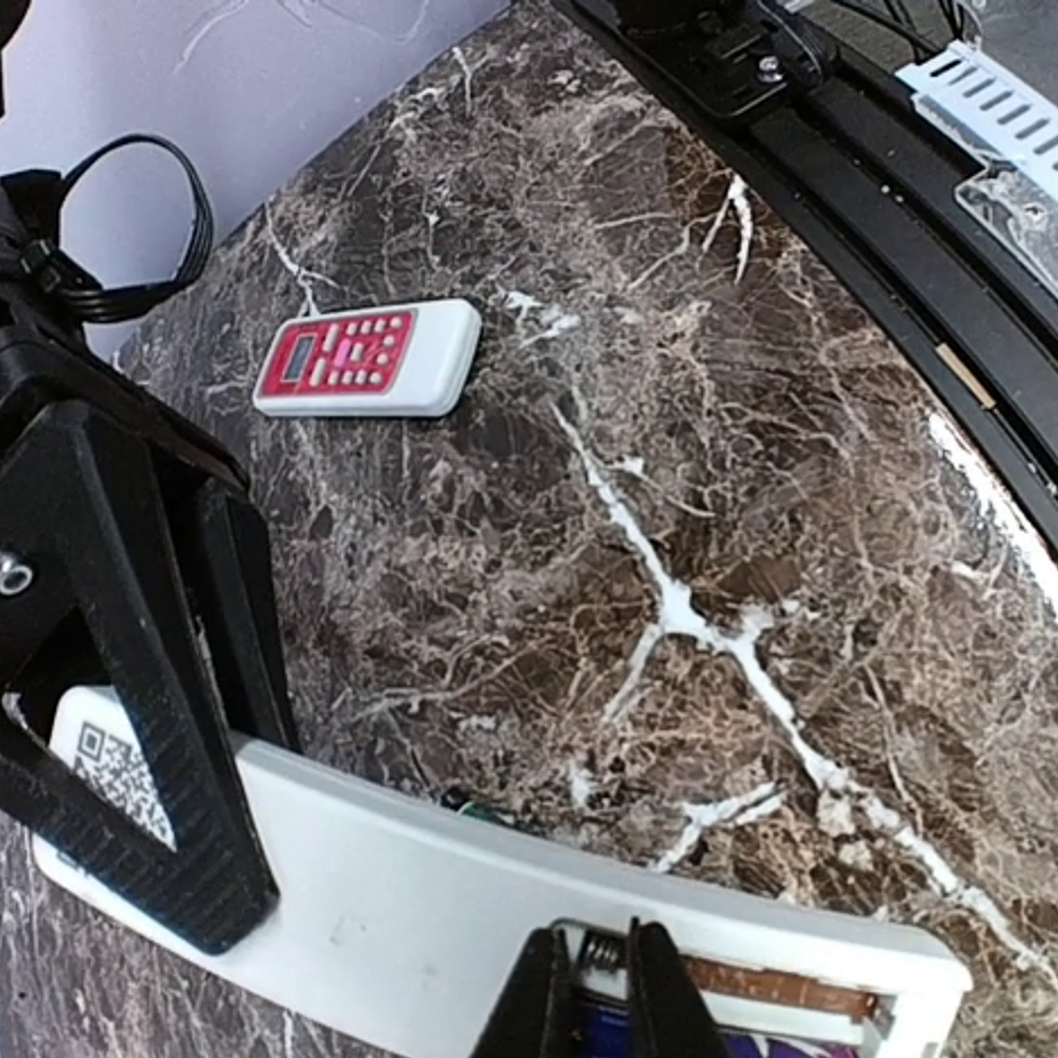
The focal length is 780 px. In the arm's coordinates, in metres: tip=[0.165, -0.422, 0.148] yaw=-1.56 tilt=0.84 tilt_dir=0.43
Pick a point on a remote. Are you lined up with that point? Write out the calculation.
Remote: pixel (444, 905)
Going straight down, the gripper lands at: (601, 955)
Error right in the image ≈ -0.019 m
Error up in the image ≈ 0.006 m
Image right, in the arm's axes = (cos(yaw), sin(yaw)) = (cos(-1.56), sin(-1.56)) = (0.011, -1.000)
Image up, in the arm's axes = (-sin(yaw), cos(yaw)) = (1.000, 0.011)
Move = error right × image right + error up × image up = -0.019 × (0.011, -1.000) + 0.006 × (1.000, 0.011) = (0.006, 0.019) m
Goal = tip + move = (0.165, -0.422) + (0.006, 0.019) = (0.171, -0.403) m
Distance to move = √(0.006² + 0.019²) = 0.01992 m
Lined up (within 0.02 m)? 0.01992 < 0.02, so yes
